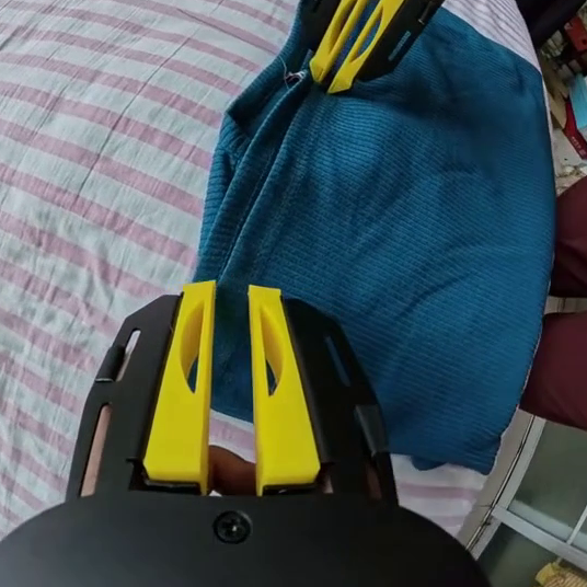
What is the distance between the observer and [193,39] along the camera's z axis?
0.224m

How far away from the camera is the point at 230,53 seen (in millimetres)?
234

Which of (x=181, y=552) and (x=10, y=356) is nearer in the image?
(x=181, y=552)

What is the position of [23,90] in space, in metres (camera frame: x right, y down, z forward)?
(-0.239, -0.195, 0.171)

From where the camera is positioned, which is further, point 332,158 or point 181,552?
point 332,158

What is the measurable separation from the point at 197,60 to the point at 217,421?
1.028ft

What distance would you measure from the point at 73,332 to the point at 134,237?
92 mm

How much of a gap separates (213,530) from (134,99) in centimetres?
28.8

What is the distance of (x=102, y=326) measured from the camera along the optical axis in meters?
0.206

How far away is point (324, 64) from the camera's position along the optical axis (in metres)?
0.226

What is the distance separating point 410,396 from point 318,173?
0.205m

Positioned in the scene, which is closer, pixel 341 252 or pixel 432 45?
pixel 341 252

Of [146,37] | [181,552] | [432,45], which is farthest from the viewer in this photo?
[432,45]

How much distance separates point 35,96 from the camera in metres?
0.176

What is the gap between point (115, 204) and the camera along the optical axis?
0.205 meters

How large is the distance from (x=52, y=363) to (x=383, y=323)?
27.8 cm

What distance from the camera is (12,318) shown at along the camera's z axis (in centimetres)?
18.0

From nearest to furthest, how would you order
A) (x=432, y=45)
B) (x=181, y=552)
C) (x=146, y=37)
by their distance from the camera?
(x=181, y=552)
(x=146, y=37)
(x=432, y=45)

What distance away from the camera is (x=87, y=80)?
192mm

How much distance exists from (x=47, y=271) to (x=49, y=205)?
5.5 centimetres

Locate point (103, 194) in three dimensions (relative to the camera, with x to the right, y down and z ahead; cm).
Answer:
(-14.6, -7.9, 20.2)

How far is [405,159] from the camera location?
0.886 feet

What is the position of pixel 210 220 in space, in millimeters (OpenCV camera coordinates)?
(-60, -54, 216)
